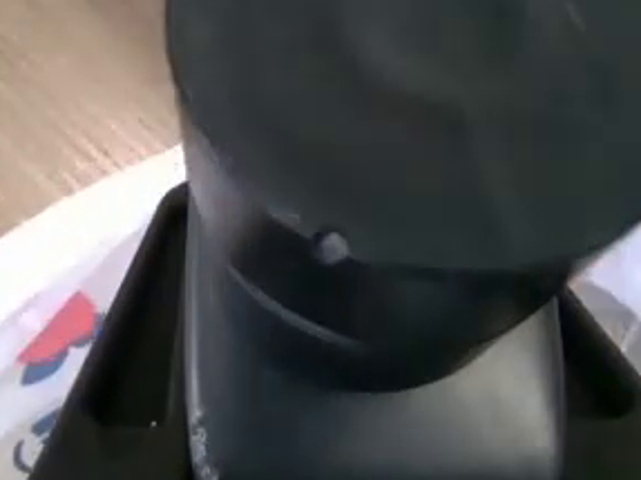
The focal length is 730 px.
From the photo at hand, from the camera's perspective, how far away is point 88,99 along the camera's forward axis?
308 millimetres

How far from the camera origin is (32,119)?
0.301 metres

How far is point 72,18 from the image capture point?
1.055ft

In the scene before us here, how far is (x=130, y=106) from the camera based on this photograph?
1.014 ft

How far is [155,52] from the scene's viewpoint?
0.320m
